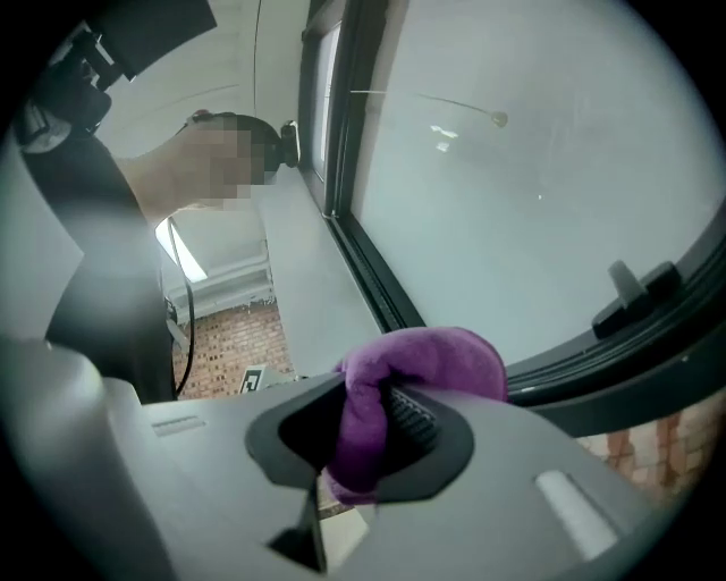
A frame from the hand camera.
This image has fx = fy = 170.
<question>Depth to point (346, 153), please. I need it in m. Just the number.</question>
<answer>0.481</answer>
<question>Locate the purple cloth with one point. If it isn't there, say 'NOT_FOUND'.</question>
<answer>(430, 360)</answer>
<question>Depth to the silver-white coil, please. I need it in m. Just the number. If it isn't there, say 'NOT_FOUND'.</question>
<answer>NOT_FOUND</answer>
